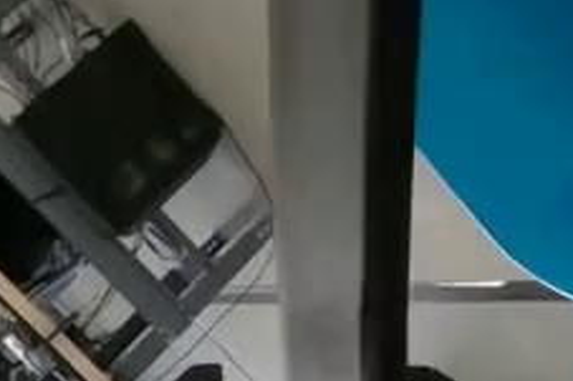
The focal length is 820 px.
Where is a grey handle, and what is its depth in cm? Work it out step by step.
Position in the image: (339, 200)
Opposite edges: (279, 247), (411, 249)
Apparent size = √((411 - 279)² + (249 - 247)²) = 132 px
True size ≈ 1.4 cm
Distance from the camera = focal length · true size / apparent size = 820 · 1.4 / 132 = 8.7 cm
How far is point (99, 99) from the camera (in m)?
2.456
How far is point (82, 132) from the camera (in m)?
2.433
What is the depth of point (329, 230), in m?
0.083
